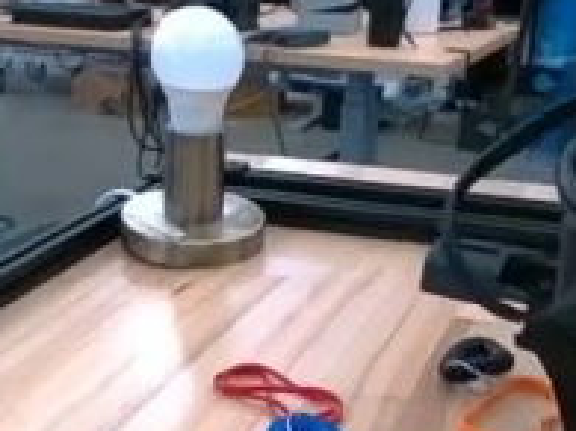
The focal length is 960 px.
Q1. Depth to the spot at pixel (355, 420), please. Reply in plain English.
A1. About 0.436 meters from the camera.

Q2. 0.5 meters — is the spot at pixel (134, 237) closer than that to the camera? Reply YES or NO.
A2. NO

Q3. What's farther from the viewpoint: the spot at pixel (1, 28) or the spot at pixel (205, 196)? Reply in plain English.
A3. My answer is the spot at pixel (1, 28).

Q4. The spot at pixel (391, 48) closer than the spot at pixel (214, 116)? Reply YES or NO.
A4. NO

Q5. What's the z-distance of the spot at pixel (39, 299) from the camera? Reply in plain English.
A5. Estimated at 0.580 meters.

